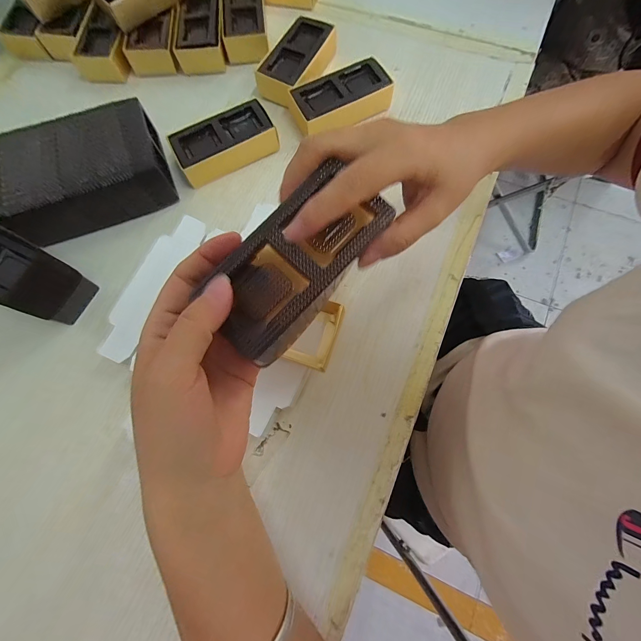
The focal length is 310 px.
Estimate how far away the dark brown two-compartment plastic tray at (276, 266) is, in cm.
15.9
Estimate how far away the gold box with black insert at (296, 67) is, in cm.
39.2
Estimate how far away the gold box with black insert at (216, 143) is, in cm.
35.4
